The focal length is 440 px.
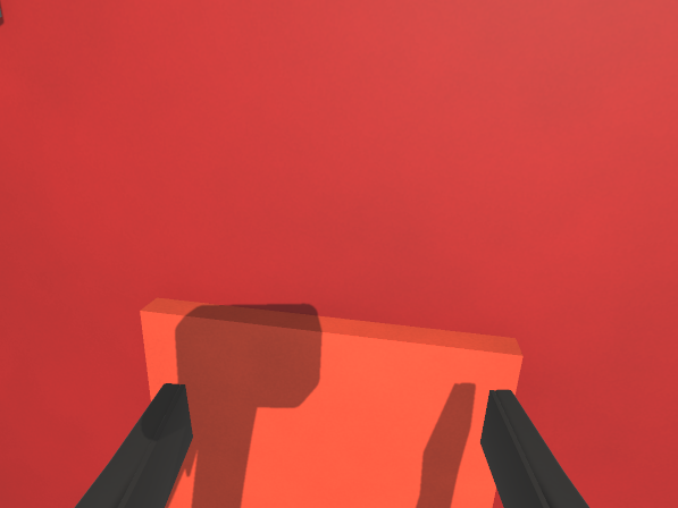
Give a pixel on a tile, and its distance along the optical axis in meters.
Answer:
(326, 414), 0.123 meters

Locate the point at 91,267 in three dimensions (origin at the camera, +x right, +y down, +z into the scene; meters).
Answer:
(-0.074, 0.004, 0.130)

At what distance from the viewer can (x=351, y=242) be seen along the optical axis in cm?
11.4

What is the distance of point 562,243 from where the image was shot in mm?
106

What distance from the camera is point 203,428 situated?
0.132 m

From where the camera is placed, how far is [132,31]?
105 mm

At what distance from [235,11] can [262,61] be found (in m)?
0.012

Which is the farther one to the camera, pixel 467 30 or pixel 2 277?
pixel 2 277

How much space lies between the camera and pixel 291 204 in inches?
4.47

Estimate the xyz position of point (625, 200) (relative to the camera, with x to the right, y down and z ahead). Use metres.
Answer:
(0.066, -0.012, 0.100)

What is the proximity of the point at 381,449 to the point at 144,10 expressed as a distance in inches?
5.09

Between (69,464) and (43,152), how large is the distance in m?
0.113

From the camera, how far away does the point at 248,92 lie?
0.106 meters

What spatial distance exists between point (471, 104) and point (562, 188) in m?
0.029

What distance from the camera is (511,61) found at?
0.310 feet

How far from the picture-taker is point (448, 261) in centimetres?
11.2

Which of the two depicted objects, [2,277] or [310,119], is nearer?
[310,119]
